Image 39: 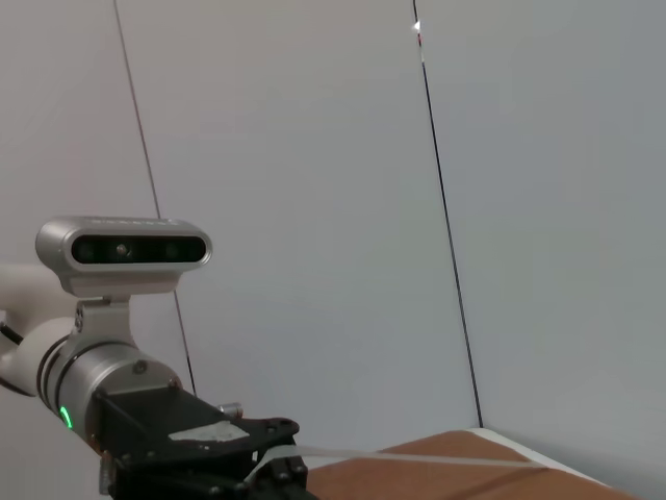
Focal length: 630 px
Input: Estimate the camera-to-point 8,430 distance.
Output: Estimated at 728mm.
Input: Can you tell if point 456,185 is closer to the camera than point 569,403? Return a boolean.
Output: False
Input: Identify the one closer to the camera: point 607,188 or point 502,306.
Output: Point 607,188 is nearer the lens.
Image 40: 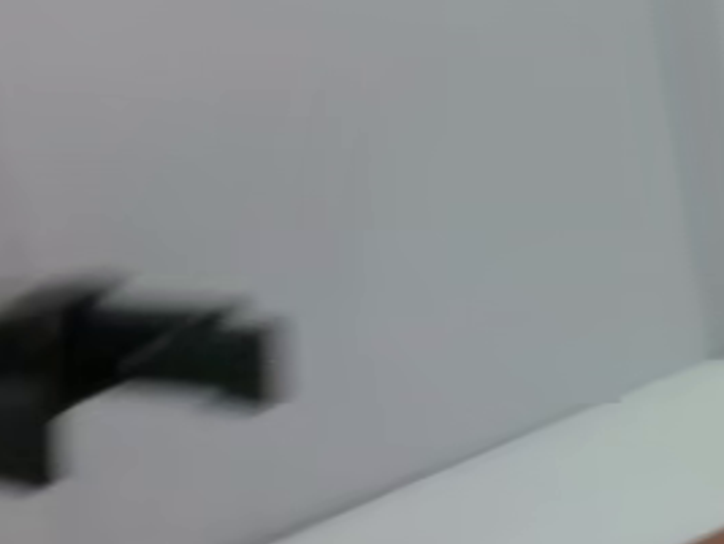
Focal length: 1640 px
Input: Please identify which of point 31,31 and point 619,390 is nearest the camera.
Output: Point 31,31, by the look of it.
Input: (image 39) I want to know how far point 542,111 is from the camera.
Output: Estimated at 760mm.
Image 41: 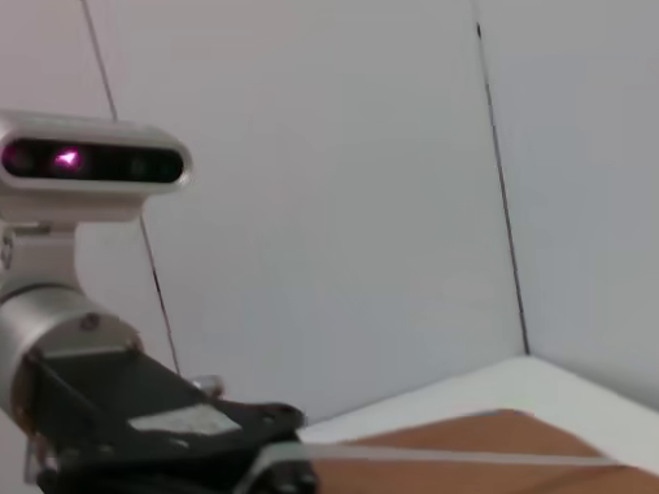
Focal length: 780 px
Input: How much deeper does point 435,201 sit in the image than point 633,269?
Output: My estimate is 129mm.
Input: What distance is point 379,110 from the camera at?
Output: Approximately 858mm.
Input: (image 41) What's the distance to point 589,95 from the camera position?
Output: It's about 764mm away.
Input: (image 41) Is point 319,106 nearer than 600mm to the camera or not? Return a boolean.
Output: False
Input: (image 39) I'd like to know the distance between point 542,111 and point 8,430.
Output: Around 725mm.
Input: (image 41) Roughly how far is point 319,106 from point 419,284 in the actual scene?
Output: My estimate is 235mm.
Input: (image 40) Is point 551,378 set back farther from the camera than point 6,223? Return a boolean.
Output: True
